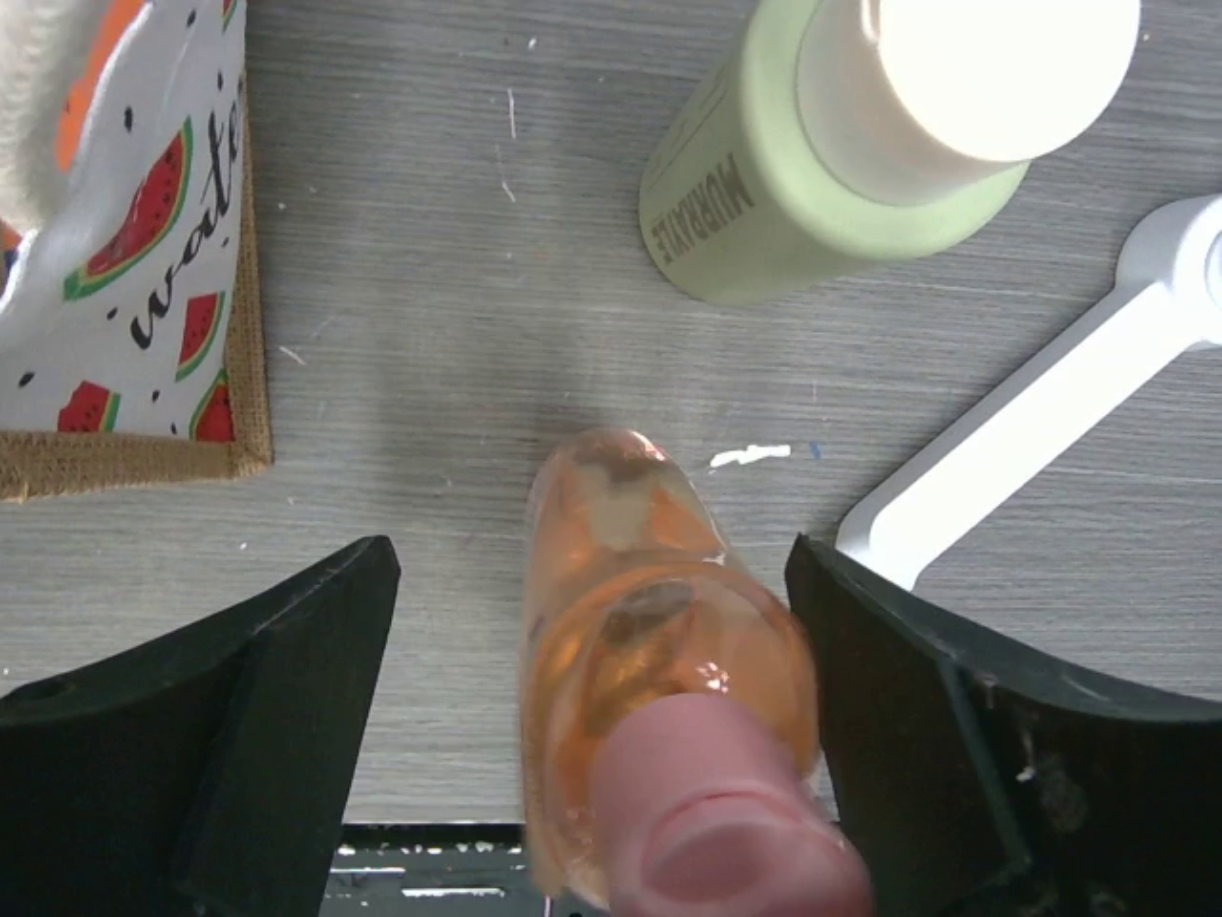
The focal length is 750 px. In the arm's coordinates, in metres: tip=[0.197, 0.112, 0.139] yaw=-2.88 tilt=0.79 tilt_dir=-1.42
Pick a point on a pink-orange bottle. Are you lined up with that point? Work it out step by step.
Pink-orange bottle: pixel (661, 652)
Spot straight below the gripper: (589, 556)
Gap right in the image ~ 0.004 m
Gap up in the image ~ -0.001 m
Image right, in the arm's axes = (cos(yaw), sin(yaw)) = (cos(-2.88), sin(-2.88)) = (-0.966, -0.259)
Image up, in the arm's axes = (-sin(yaw), cos(yaw)) = (0.259, -0.966)
Move = gap right * image right + gap up * image up = 0.004 * (-0.966, -0.259) + (-0.001) * (0.259, -0.966) = (-0.004, 0.000) m
Target = tip + move = (0.197, 0.112) + (-0.004, 0.000) = (0.193, 0.112) m
Length of the move = sqrt((-0.004)**2 + 0.000**2) = 0.004 m
Lined up (within 0.02 m)? 0.004 < 0.02, so yes
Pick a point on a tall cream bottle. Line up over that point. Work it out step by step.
Tall cream bottle: pixel (858, 132)
Spot straight below the gripper: (589, 556)
Gap right in the image ~ 0.048 m
Gap up in the image ~ 0.080 m
Image right, in the arm's axes = (cos(yaw), sin(yaw)) = (cos(-2.88), sin(-2.88)) = (-0.966, -0.259)
Image up, in the arm's axes = (-sin(yaw), cos(yaw)) = (0.259, -0.966)
Move = gap right * image right + gap up * image up = 0.048 * (-0.966, -0.259) + 0.080 * (0.259, -0.966) = (-0.026, -0.090) m
Target = tip + move = (0.197, 0.112) + (-0.026, -0.090) = (0.171, 0.022) m
Length of the move = sqrt((-0.026)**2 + (-0.090)**2) = 0.094 m
Lined up to begin with (within 0.02 m)? 0.094 >= 0.02, so no
